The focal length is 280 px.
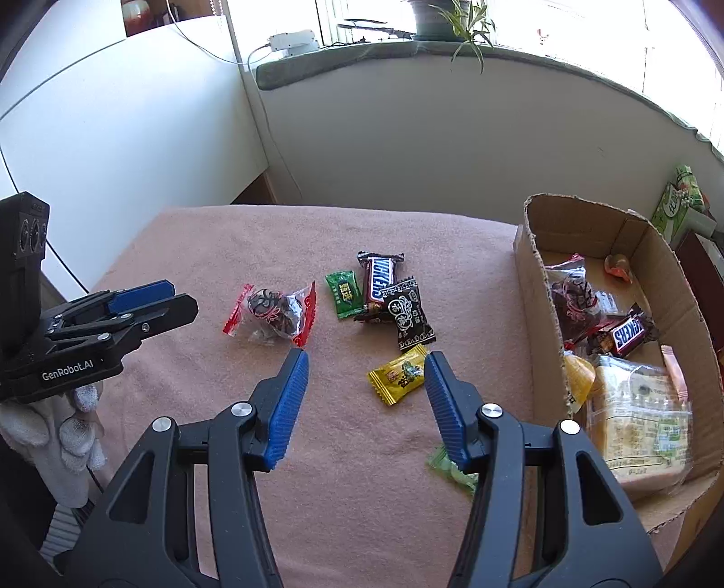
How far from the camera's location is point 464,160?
0.59m

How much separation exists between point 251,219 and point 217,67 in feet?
1.71

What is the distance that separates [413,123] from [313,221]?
0.42 m

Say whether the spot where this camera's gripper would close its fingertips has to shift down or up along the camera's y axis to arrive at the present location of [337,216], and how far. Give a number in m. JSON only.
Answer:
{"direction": "up", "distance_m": 0.116}

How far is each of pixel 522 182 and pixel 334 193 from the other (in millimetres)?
518

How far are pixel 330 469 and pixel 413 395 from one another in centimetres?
7.4

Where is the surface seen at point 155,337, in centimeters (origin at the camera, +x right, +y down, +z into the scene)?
(-22.2, 5.6, 23.4)

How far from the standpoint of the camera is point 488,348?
0.19m

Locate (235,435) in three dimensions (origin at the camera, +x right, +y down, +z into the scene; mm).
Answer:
(-36, 42, 64)

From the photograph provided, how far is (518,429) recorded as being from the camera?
0.214ft

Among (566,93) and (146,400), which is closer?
(146,400)

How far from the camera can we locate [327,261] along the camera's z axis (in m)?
0.27

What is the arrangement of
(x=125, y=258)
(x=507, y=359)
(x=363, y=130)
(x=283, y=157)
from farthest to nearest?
1. (x=283, y=157)
2. (x=363, y=130)
3. (x=125, y=258)
4. (x=507, y=359)

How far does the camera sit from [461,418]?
0.241ft

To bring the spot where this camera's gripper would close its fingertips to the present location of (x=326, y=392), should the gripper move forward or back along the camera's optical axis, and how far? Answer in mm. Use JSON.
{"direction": "forward", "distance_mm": 57}

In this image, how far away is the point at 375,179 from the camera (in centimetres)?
70.6

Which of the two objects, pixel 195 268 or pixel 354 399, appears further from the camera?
pixel 195 268

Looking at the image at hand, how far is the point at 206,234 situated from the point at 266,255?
0.421ft

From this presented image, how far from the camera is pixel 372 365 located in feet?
0.64

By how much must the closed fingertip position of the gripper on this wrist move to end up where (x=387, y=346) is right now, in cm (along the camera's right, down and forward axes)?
(1.6, 0.9, 7.5)

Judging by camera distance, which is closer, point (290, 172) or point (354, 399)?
point (354, 399)

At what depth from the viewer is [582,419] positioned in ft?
0.38

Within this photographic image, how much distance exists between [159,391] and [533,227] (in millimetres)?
377

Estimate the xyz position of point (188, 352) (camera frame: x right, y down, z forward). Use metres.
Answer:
(-0.165, 0.062, 0.219)

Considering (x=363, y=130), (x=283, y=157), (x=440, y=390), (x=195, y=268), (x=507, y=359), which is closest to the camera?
(x=440, y=390)

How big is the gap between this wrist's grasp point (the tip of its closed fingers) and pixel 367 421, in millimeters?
65

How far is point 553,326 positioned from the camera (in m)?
0.12
